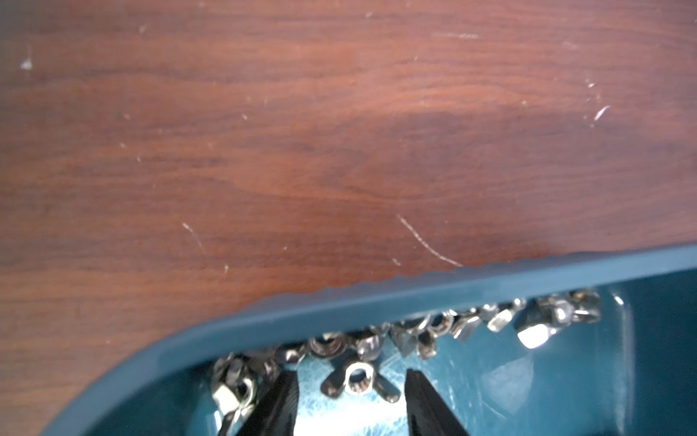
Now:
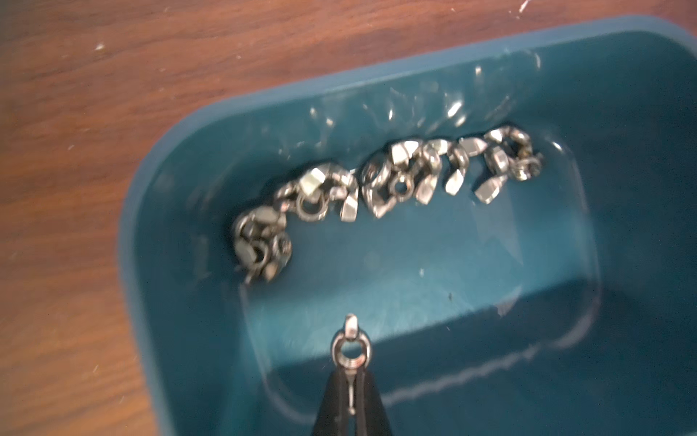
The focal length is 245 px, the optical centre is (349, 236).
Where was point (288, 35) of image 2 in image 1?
[319, 98]
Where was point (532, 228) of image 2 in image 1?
[571, 377]
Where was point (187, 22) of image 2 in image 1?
[175, 53]
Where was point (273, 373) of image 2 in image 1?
out of view
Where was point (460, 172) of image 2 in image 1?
[509, 312]
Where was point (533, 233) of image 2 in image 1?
[571, 382]
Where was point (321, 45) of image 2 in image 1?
[359, 119]
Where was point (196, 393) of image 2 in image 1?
out of view
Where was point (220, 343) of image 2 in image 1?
out of view
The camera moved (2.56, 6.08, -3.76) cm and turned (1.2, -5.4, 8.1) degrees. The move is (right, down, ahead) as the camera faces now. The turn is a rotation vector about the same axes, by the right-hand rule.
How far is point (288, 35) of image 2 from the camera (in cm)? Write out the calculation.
Match in image 1: (319, 98)
Lens distortion: small, but non-square pixels can throw off triangulation
Depth ~ 14.7 cm
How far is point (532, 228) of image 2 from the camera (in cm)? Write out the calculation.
Match in image 1: (571, 377)
Lens distortion: small, but non-square pixels can throw off triangulation
Depth ~ 15.8 cm
